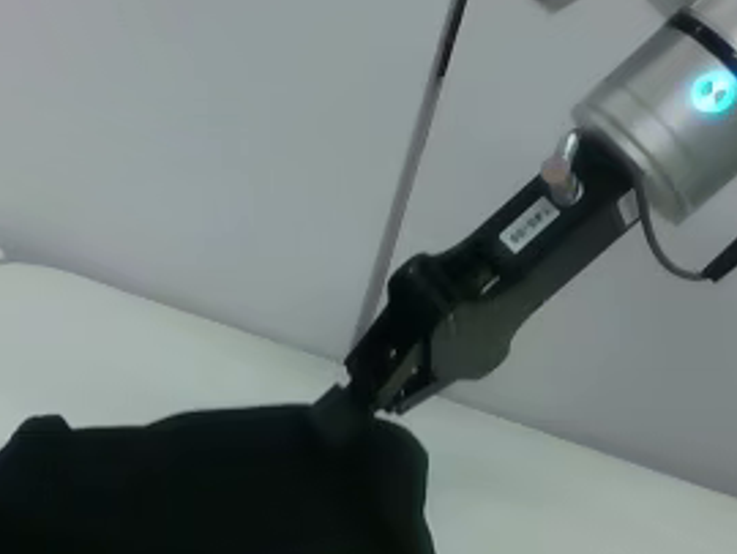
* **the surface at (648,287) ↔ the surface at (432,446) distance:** 13.2 centimeters
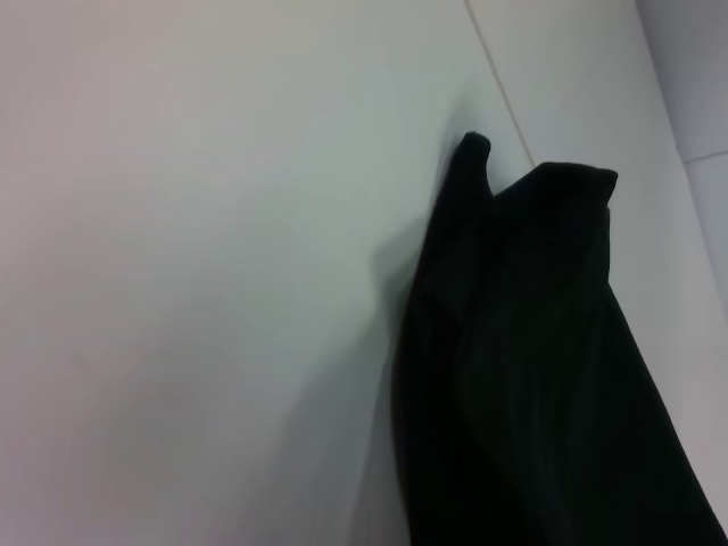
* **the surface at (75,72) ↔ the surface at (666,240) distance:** 67.0 centimeters
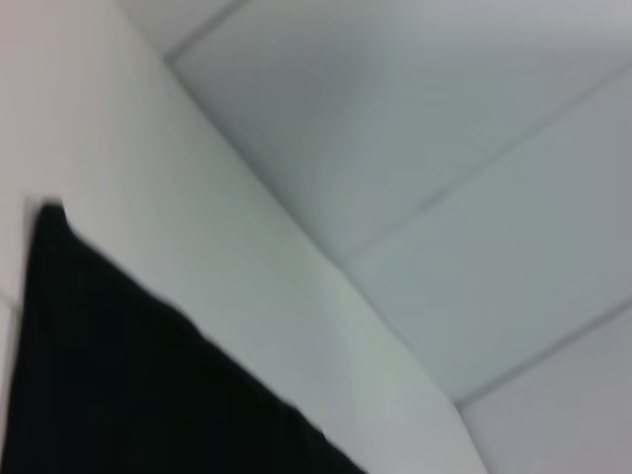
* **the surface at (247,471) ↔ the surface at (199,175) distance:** 35.0 centimeters
